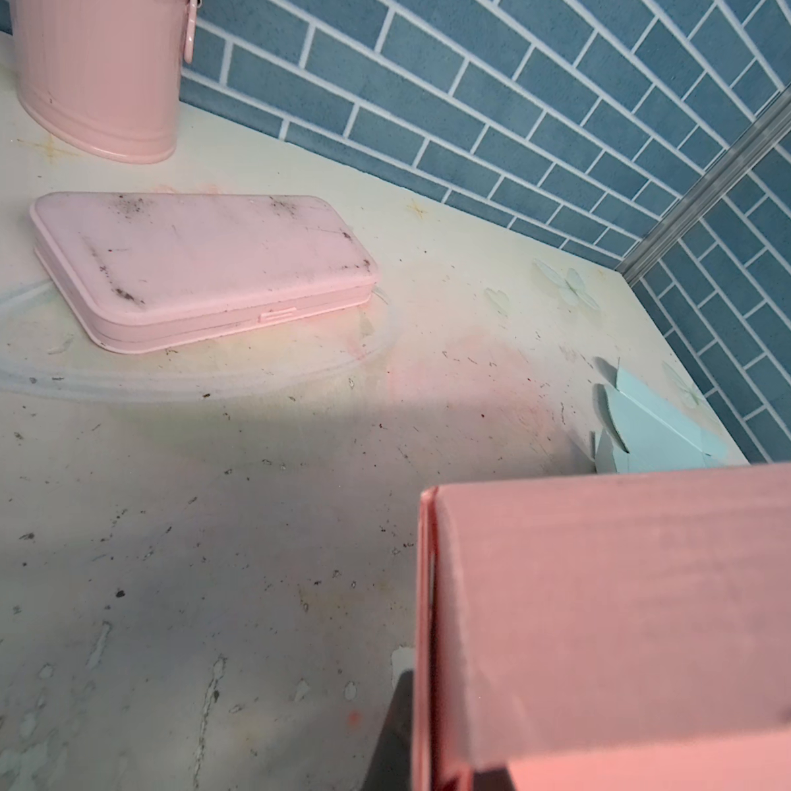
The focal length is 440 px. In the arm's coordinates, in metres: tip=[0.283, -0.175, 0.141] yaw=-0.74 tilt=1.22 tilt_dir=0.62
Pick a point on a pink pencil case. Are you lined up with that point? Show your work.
Pink pencil case: pixel (169, 270)
Spot straight below the gripper: (427, 689)
Offset right in the picture ~ -0.107 m
Offset up in the picture ~ 0.205 m
Picture right, in the arm's axes = (cos(yaw), sin(yaw)) = (cos(-0.74), sin(-0.74)) = (0.738, -0.674)
Picture up, in the arm's axes = (-sin(yaw), cos(yaw)) = (0.674, 0.738)
Move = offset right * picture right + offset up * picture up = -0.107 * (0.738, -0.674) + 0.205 * (0.674, 0.738) = (0.059, 0.223) m
New position = tip + move = (0.283, -0.175) + (0.059, 0.223) = (0.342, 0.048) m
Distance to move = sqrt(0.059**2 + 0.223**2) = 0.231 m
Lined up (within 0.02 m)? 0.231 >= 0.02, so no
